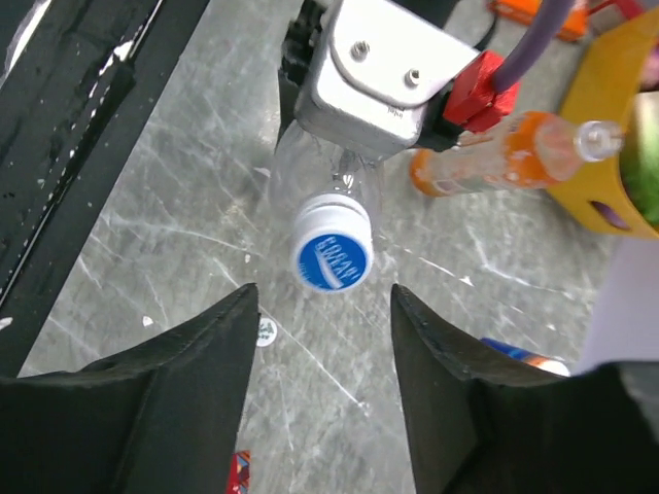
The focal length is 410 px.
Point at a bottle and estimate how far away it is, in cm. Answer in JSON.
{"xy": [533, 149], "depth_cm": 32.7}
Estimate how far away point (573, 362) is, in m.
0.651
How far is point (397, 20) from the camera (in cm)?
13.3
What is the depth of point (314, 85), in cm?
13.0
